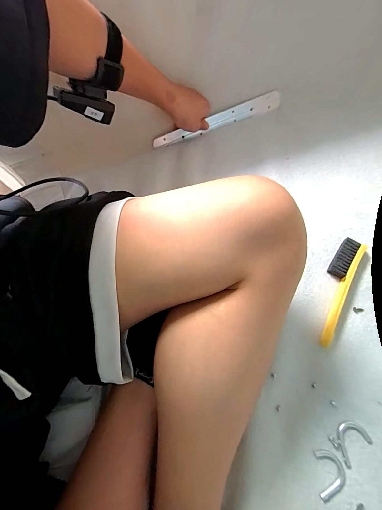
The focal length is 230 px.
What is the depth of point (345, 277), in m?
0.346
